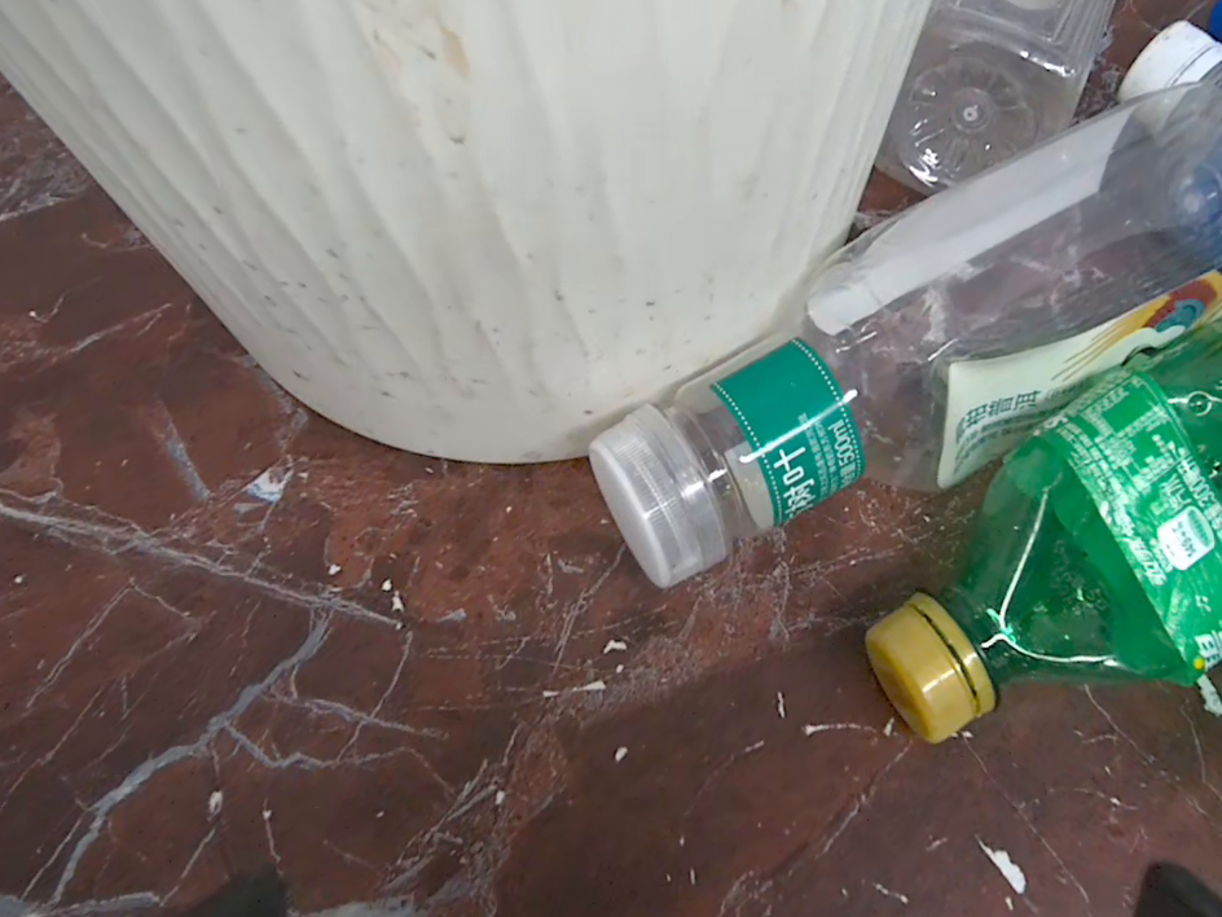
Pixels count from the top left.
**Question:** Tapping the white cap @ (647, 468) on its right side as the camera sees it: will that move the white cap @ (647, 468) away from the yellow cap @ (923, 662)?
**Answer:** Yes

**Question:** Turn the image upside down: which of the yellow cap @ (923, 662) or the white cap @ (647, 468) would now appear lower?
**Answer:** The white cap

**Question:** Counting pixel columns from the left edge, does the yellow cap @ (923, 662) come before the middle column?
**Answer:** No

**Question:** If the photo is rotated 90 degrees clockwise, which ends up farther right: the white cap @ (647, 468) or the yellow cap @ (923, 662)?
**Answer:** The white cap

